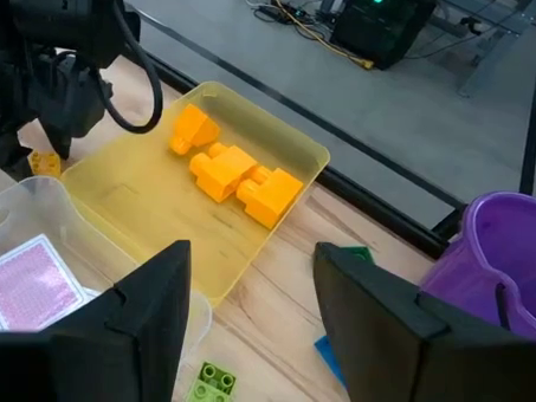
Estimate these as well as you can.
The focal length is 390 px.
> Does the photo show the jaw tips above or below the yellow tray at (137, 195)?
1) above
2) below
2
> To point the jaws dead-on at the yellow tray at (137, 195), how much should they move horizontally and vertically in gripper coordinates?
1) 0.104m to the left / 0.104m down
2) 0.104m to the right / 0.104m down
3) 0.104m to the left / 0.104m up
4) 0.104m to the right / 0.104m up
1
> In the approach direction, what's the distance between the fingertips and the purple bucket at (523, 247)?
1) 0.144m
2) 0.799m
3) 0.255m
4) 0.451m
3
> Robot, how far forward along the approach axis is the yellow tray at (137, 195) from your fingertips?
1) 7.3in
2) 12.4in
2
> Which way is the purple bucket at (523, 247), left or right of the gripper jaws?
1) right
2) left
1
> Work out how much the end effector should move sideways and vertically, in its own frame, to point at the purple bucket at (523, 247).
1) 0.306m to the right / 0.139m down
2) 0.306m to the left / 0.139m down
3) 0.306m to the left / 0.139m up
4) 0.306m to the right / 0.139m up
1
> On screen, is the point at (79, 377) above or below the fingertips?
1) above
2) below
2
